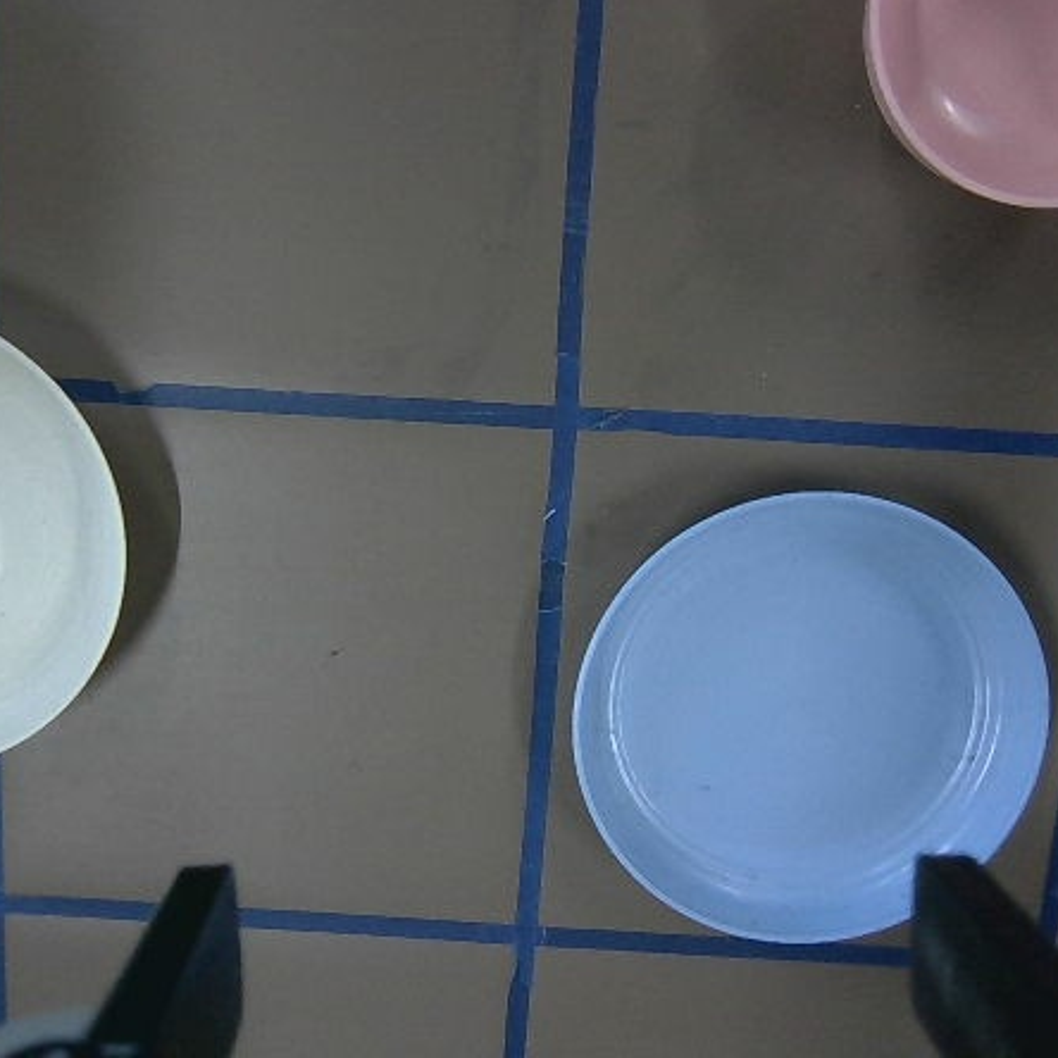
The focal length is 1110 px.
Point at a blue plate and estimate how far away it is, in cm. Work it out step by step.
Location: (811, 689)
Edge pixels: (617, 856), (999, 572)
Apparent size = √((999 − 617)² + (856 − 572)²) = 476 px
Physical size ≈ 20.2 cm
Distance from the camera = focal length × physical size / apparent size = 1110 × 20.2 / 476 = 47.1 cm
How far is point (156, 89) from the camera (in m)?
0.45
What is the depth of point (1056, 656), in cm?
48.7
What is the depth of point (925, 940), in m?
0.14
